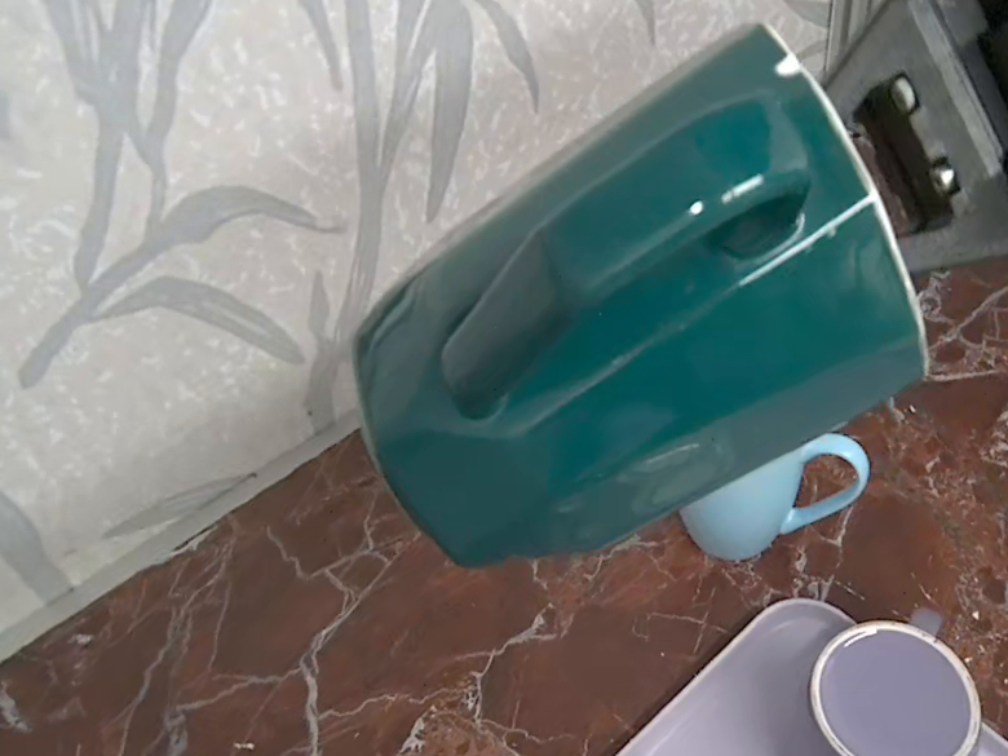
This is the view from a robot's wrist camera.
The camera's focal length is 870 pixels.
1. If both were identical tools, which would look larger to this wrist camera, the dark teal mug at (670, 315) or the light blue mug at (747, 514)?
The dark teal mug
2. To get the light blue mug at (747, 514) more centred, should the arm rotate the camera a bit left?
No
3. If depth is the z coordinate along the optical axis, pointing away from the lens, is the depth of the light blue mug at (747, 514) lower than that of the teal handle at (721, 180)?
No
